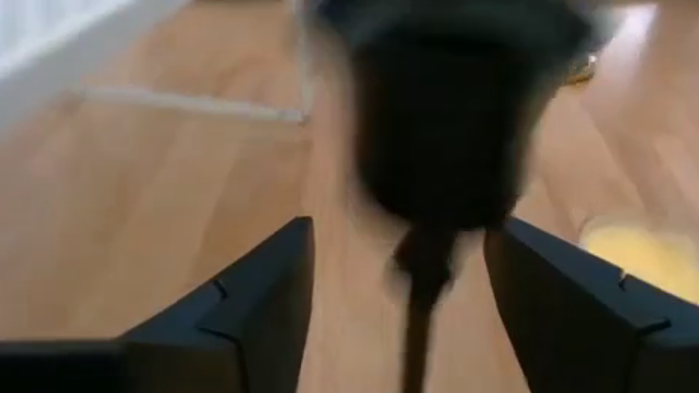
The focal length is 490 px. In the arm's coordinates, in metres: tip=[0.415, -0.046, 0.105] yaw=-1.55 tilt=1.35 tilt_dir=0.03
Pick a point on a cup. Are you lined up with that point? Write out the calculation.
Cup: at (445, 111)
Where the gripper would land, going straight down: below the picture
Error right in the picture: about 0.007 m
Error up in the picture: about -0.015 m (measured parallel to the ground, though from here the point appears above the landing spot)
Picture right, in the arm's axes = (cos(yaw), sin(yaw)) = (cos(-1.55), sin(-1.55)) = (0.021, -1.000)
Picture up, in the arm's axes = (-sin(yaw), cos(yaw)) = (1.000, 0.021)
Move = error right * picture right + error up * picture up = 0.007 * (0.021, -1.000) + (-0.015) * (1.000, 0.021) = (-0.015, -0.007) m
New position = tip + move = (0.415, -0.046) + (-0.015, -0.007) = (0.400, -0.053) m
Length of the move = sqrt((-0.015)^2 + (-0.007)^2) = 0.017 m
Lined up (within 0.02 m)? 0.017 < 0.02, so yes
